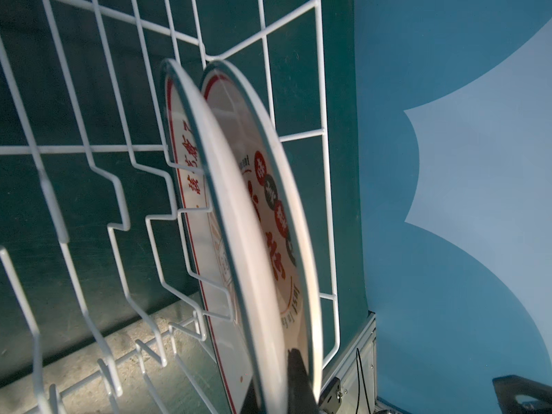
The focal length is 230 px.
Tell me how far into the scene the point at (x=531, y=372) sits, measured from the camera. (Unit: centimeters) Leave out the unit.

42.5

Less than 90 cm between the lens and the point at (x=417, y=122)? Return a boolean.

True

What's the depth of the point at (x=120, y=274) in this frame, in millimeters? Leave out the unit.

179

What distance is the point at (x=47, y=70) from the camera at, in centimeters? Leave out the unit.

14.9

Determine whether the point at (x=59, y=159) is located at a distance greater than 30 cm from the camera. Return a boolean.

False

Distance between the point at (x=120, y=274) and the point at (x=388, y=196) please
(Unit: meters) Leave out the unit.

0.513

